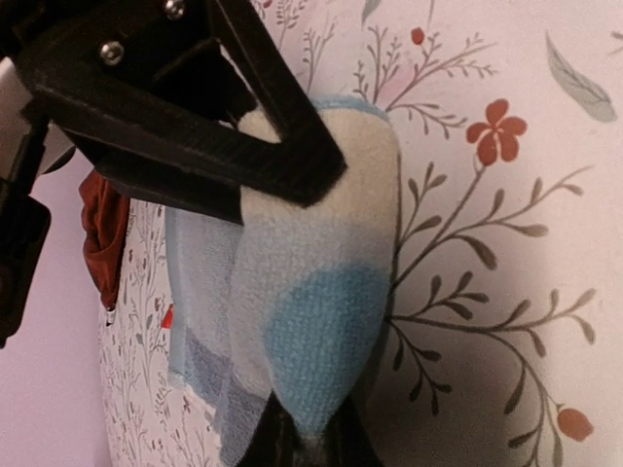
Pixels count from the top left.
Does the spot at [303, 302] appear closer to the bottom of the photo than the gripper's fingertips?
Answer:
No
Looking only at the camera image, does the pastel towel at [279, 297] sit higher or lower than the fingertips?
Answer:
Higher
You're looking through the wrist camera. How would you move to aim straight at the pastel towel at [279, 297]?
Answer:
Left 7 mm and up 41 mm
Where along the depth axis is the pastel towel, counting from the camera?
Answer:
75 mm
